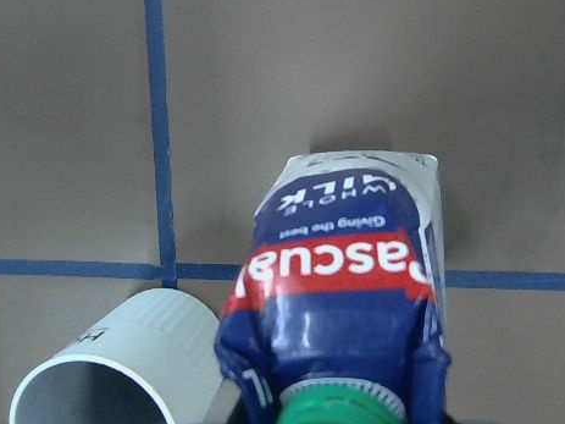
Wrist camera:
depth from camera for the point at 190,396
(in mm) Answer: approx. 271mm
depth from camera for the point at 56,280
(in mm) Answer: approx. 356mm
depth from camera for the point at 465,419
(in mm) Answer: approx. 332mm
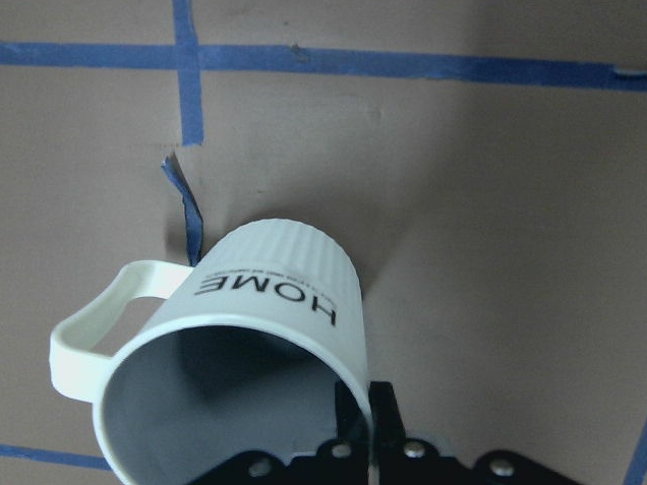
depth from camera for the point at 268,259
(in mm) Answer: approx. 163mm
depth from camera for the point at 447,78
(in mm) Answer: approx. 196mm
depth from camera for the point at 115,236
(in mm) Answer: approx. 237mm
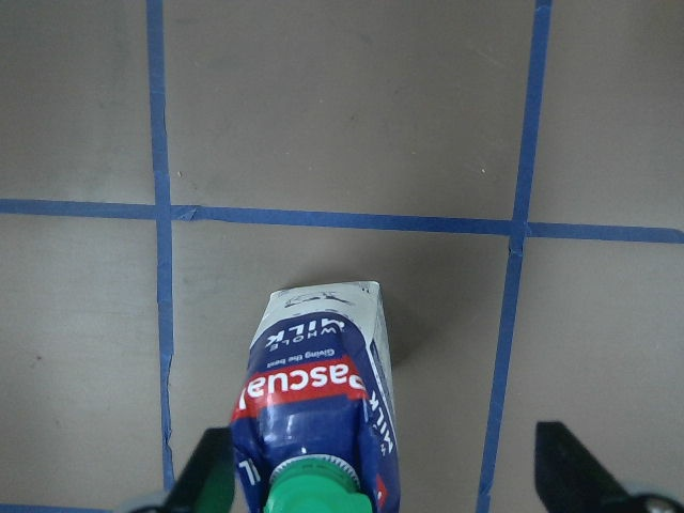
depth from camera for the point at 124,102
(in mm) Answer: approx. 317mm
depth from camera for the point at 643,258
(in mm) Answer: approx. 335mm
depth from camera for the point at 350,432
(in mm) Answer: approx. 171mm
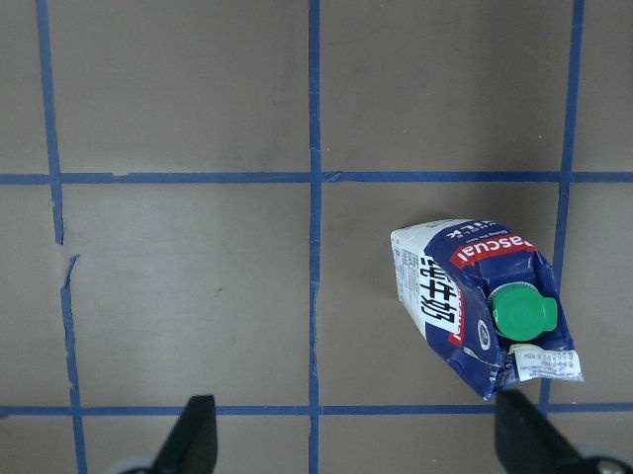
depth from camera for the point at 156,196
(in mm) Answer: approx. 436mm
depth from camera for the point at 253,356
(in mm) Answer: approx. 465mm
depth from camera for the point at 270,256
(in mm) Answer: approx. 447mm
